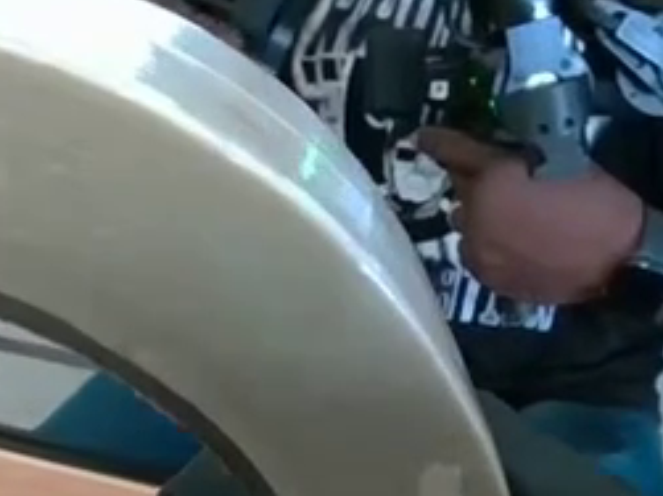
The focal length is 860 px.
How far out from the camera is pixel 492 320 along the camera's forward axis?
28.03 inches

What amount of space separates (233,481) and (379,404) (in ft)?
0.06

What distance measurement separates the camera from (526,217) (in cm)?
45.3

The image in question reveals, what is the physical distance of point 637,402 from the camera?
2.535 ft

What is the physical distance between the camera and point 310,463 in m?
0.07

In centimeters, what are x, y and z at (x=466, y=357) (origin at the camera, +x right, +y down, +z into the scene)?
(11.3, 9.3, 72.1)

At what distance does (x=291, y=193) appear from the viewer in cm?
6.0

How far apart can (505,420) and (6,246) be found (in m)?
0.06

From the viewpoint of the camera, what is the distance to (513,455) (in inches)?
3.31

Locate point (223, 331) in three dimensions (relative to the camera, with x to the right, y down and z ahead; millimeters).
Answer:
(-8, 6, 62)

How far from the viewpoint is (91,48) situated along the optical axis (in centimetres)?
6.3

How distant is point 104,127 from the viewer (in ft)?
0.19

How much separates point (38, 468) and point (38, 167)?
399mm

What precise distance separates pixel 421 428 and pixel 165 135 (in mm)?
29

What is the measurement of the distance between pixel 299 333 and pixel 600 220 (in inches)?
16.97

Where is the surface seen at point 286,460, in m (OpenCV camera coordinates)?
(-0.004, 0.017, 0.066)

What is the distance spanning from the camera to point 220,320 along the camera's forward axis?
6.2cm
